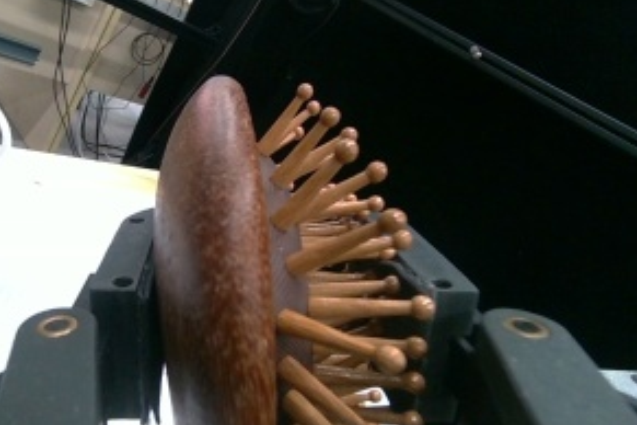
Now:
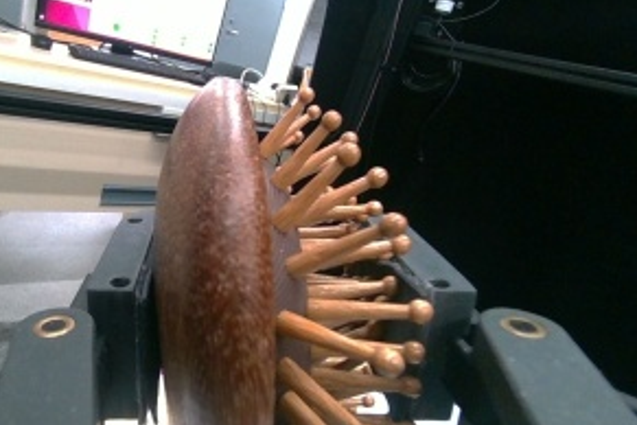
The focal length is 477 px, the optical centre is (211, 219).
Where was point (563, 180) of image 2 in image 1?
[390, 116]
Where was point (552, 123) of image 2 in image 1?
[394, 66]
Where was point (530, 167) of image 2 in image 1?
[370, 101]
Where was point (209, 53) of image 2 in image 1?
out of view
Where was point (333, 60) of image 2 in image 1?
out of view
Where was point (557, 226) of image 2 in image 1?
[375, 154]
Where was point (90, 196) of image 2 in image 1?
out of view
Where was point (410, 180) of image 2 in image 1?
[275, 96]
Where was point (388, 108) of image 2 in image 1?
[271, 21]
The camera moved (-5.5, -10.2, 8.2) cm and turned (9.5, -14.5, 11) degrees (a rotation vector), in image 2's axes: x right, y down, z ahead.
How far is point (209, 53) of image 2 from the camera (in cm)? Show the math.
Same point in image 1: out of view, so can't triangulate
Depth by eye: about 168.5 cm
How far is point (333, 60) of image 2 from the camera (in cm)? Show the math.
Same point in image 1: out of view, so can't triangulate
Depth by eye: about 125.3 cm
